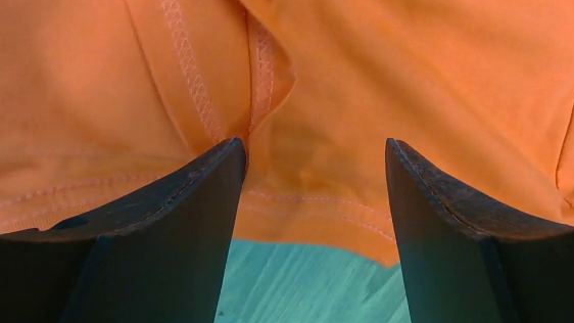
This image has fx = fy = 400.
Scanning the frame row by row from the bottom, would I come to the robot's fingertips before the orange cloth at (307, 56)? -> Yes.
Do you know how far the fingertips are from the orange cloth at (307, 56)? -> 4.7 cm.
